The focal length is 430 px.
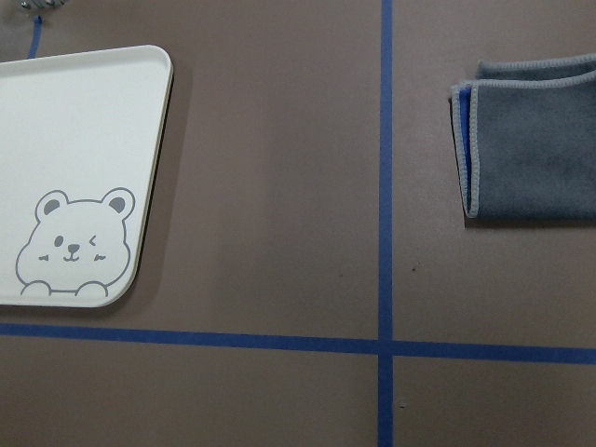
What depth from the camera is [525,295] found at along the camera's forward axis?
0.976ft

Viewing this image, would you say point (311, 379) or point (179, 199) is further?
point (179, 199)

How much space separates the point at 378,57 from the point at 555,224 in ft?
0.672

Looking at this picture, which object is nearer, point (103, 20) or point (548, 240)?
point (548, 240)

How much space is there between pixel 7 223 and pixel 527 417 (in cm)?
46.2

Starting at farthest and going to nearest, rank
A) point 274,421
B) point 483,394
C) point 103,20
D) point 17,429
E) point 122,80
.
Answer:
point 103,20, point 122,80, point 17,429, point 274,421, point 483,394

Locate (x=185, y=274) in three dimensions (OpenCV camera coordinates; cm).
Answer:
(-9.4, 4.3, 35.6)

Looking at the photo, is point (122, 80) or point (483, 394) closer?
point (483, 394)

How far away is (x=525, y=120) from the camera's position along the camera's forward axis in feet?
1.081

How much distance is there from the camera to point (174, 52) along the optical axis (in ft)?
1.455

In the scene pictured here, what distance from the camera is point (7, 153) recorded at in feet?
1.451

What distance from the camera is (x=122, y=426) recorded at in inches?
12.79

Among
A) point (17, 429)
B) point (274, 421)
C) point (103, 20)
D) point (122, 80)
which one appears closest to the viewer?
point (274, 421)

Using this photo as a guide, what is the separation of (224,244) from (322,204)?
0.088 m

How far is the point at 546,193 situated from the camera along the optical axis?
30.8 cm

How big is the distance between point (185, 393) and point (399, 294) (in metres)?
0.176

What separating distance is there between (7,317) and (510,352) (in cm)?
40.8

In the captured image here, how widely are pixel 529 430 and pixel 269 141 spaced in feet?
0.949

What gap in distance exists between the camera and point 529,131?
1.068 ft

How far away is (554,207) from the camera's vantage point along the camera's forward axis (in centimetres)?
30.4

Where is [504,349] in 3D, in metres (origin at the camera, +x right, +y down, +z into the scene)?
(0.138, 0.086, 0.289)

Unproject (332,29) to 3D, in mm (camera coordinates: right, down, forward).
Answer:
(32, -184, 411)

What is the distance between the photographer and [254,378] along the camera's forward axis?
31.6cm
